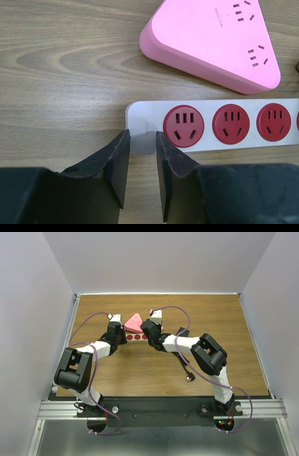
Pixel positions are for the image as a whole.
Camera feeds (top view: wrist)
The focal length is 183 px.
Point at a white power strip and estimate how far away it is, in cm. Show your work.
Pixel: (261, 140)
Opposite edges: (211, 100), (213, 149)
Size in pixels = √((213 - 211)² + (149 - 100)²) = 49 px
Real size ≈ 4.4 cm
Distance = focal length · real size / size in pixels = 183 · 4.4 / 49 = 16.4 cm
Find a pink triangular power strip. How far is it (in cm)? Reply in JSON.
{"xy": [210, 42], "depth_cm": 14.6}
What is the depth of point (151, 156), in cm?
18.2
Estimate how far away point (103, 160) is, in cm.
8.6
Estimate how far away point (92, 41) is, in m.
0.171
